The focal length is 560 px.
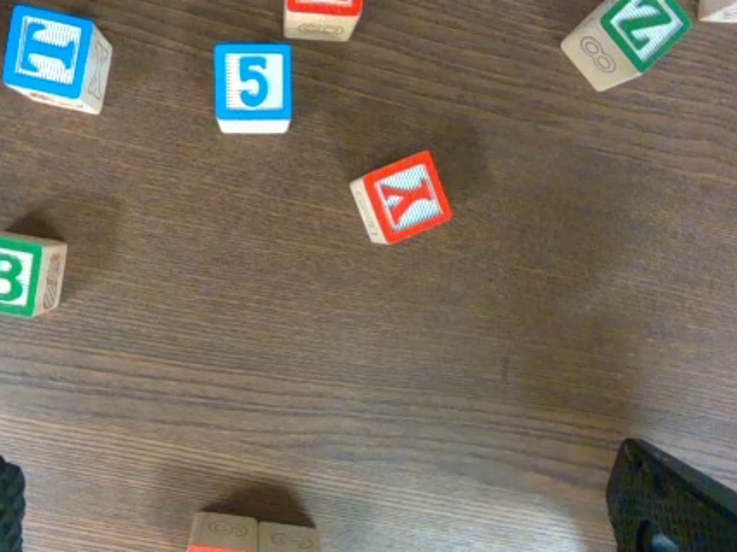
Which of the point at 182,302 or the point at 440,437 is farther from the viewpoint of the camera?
the point at 440,437

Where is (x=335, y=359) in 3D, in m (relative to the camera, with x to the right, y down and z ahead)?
(-0.016, 0.039, 0.264)

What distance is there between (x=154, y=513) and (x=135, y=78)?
0.659 feet

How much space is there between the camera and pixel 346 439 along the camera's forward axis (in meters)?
0.27

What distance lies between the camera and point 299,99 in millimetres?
250

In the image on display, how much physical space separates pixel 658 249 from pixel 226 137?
213 millimetres

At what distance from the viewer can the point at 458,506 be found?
282 mm

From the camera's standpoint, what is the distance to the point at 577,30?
259 millimetres

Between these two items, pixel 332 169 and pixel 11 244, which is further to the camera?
pixel 332 169

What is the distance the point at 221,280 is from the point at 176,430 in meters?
0.07

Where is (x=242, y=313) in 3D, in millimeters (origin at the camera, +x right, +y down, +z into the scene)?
(-59, 17, 254)

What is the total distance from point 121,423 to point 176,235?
0.300 feet

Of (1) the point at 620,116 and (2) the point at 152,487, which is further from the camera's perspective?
(1) the point at 620,116

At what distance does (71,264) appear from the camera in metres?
0.24

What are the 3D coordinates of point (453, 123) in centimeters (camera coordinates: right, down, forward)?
(3.8, -7.0, 26.5)

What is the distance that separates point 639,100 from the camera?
28.0cm

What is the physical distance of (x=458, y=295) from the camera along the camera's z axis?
272 mm

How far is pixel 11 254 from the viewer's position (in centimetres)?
20.4

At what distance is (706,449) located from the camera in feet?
1.00

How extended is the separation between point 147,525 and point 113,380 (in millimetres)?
73

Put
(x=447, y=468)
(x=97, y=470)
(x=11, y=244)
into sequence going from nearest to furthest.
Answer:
1. (x=11, y=244)
2. (x=97, y=470)
3. (x=447, y=468)

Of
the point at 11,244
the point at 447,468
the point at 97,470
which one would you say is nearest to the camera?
the point at 11,244

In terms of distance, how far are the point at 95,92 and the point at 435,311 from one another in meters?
0.18
